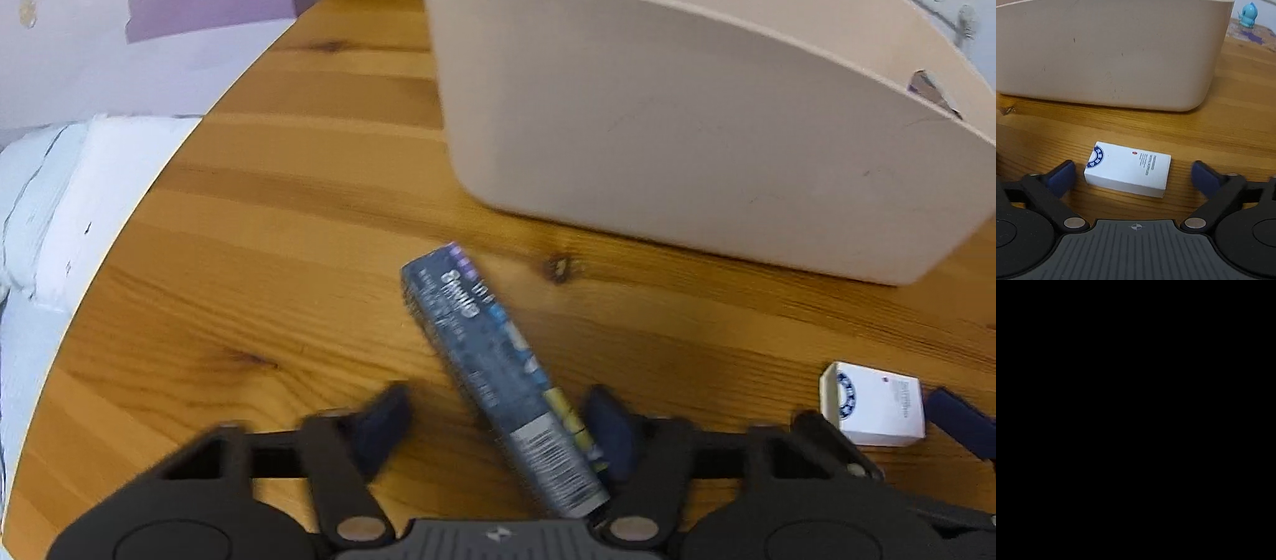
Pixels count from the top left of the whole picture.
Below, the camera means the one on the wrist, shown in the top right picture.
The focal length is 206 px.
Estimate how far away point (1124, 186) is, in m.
0.138
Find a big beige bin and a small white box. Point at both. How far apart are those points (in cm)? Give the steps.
Big beige bin: at (1099, 46), depth ≈ 14.3 cm
Small white box: at (1127, 171), depth ≈ 14.2 cm
Offset in the image plane ≈ 9.3 cm
Depth offset = 14.3 - 14.2 = 0.1 cm
Straight-line distance = √(offset in the image plane² + depth offset²) = √(9.3² + 0.1²) = 9.3 cm
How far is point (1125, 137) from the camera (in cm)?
18.4
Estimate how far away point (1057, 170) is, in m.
0.110
